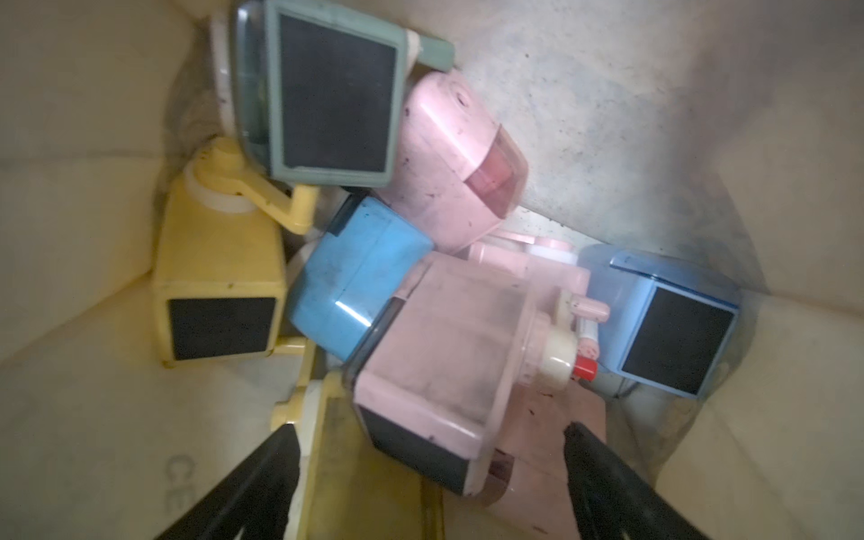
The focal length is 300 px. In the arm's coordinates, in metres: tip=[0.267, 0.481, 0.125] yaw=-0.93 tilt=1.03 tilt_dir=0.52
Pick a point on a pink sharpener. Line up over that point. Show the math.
Pink sharpener: pixel (434, 374)
Going straight down, the gripper lands at: (430, 442)
Gap right in the picture ≈ 0.001 m
Gap up in the picture ≈ 0.018 m
Picture right, in the arm's axes = (cos(yaw), sin(yaw)) = (cos(-0.93), sin(-0.93)) = (0.598, -0.802)
Picture up, in the arm's axes = (-sin(yaw), cos(yaw)) = (0.802, 0.598)
Move = gap right × picture right + gap up × picture up = 0.001 × (0.598, -0.802) + 0.018 × (0.802, 0.598) = (0.015, 0.010) m
Target = tip + move = (0.267, 0.481) + (0.015, 0.010) = (0.282, 0.491) m
Length of the move = √(0.015² + 0.010²) = 0.018 m
Lined up before moving (within 0.02 m)? 0.018 < 0.02, so yes
